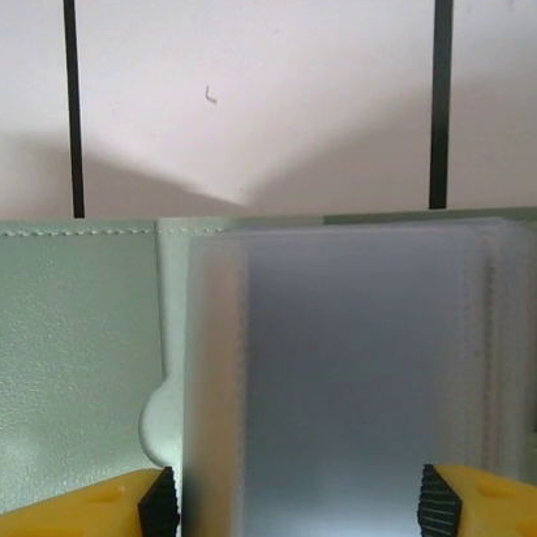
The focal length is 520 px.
**Question:** What about the green cover at (47, 321), within 0.12 meters of the jaw tips? Yes or no?
**Answer:** Yes.

